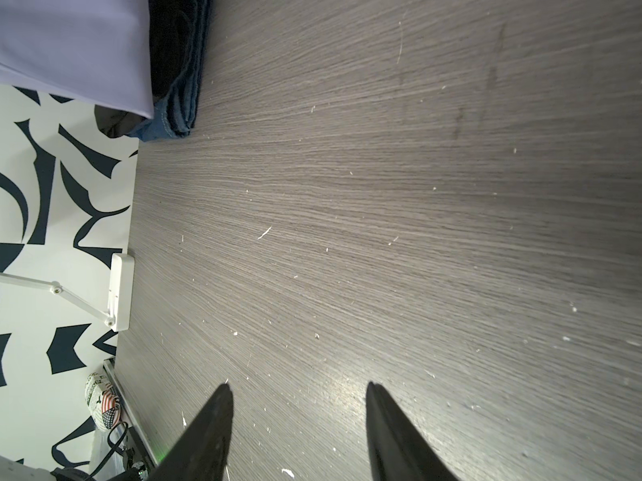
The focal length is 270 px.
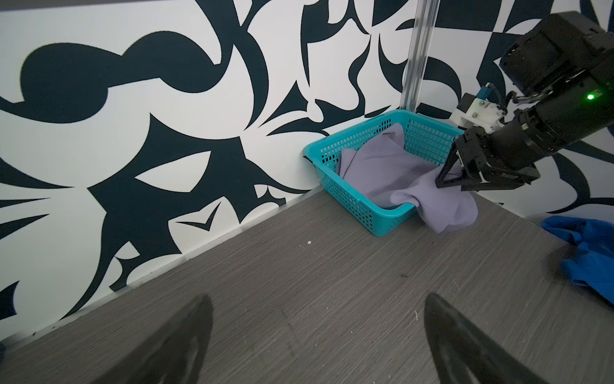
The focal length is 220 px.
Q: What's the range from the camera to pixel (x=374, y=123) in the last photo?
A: 59.6 centimeters
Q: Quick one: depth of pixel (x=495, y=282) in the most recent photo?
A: 36.4 centimeters
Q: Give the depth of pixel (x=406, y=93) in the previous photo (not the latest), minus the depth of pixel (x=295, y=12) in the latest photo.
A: -16.7 centimeters
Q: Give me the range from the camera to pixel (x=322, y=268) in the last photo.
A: 40.5 centimeters
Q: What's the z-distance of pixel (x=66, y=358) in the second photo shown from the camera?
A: 33.2 centimeters
